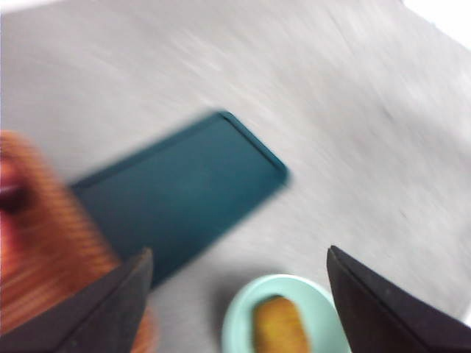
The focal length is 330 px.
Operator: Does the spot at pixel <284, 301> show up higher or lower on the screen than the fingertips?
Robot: Lower
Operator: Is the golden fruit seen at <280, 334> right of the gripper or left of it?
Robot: right
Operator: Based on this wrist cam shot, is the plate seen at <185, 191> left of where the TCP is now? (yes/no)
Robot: Yes
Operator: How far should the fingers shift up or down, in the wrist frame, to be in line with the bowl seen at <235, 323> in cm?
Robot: down 19.6
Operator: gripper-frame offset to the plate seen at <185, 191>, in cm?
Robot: left 7.2, then down 9.5, then forward 28.5
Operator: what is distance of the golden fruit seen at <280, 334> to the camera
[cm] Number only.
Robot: 31.6
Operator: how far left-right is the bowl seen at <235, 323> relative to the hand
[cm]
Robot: left 0.7
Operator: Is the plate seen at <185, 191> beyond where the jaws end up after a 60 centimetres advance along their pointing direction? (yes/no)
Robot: No
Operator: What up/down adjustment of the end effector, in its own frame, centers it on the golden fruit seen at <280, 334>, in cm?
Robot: down 18.0
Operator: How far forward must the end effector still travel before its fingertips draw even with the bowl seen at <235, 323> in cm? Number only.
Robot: 16.9
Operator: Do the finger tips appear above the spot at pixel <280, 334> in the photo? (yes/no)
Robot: Yes
